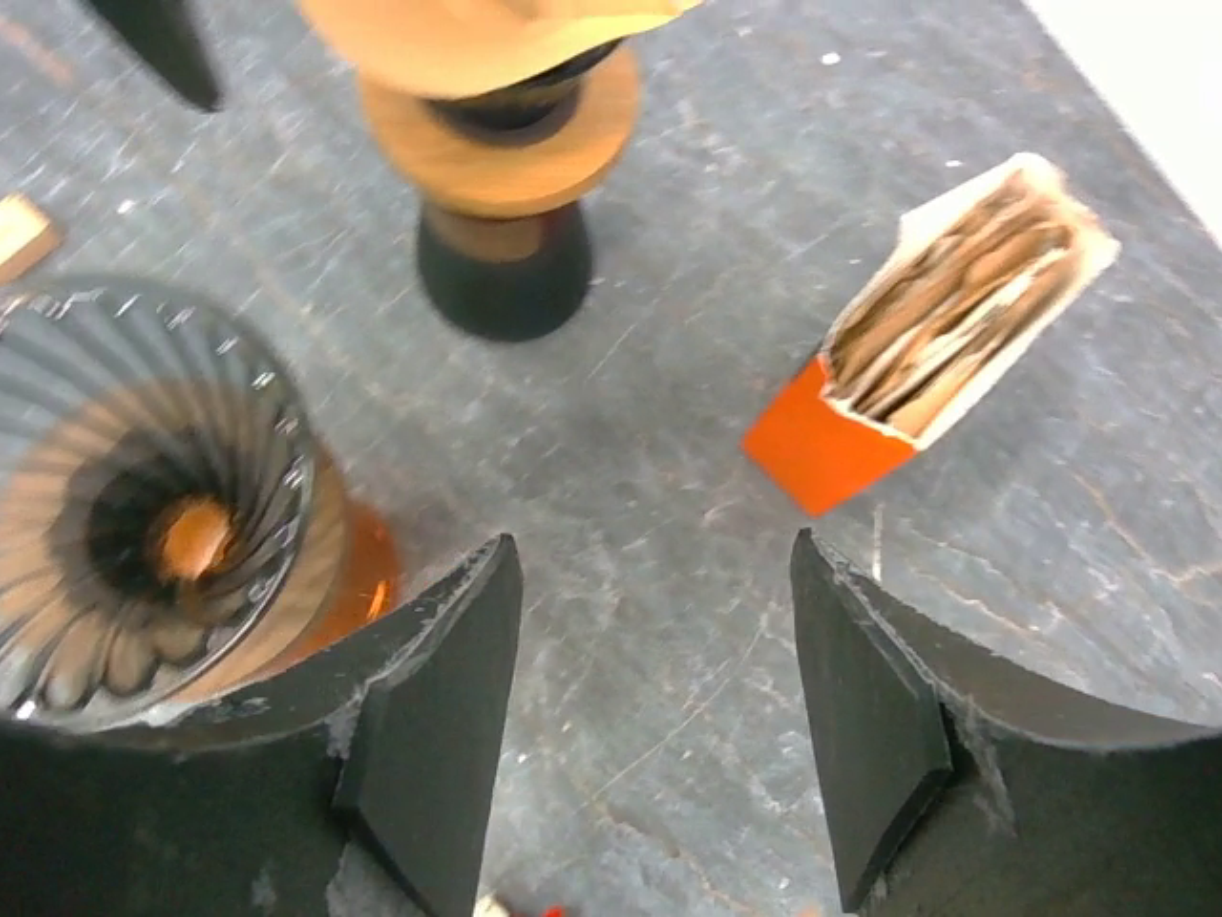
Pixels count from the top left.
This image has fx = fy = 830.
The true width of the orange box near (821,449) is 2.4 inches.
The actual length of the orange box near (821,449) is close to 7.1 inches.
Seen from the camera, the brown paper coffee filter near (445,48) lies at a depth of 8.6 inches.
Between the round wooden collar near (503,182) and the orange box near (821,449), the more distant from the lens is the orange box.
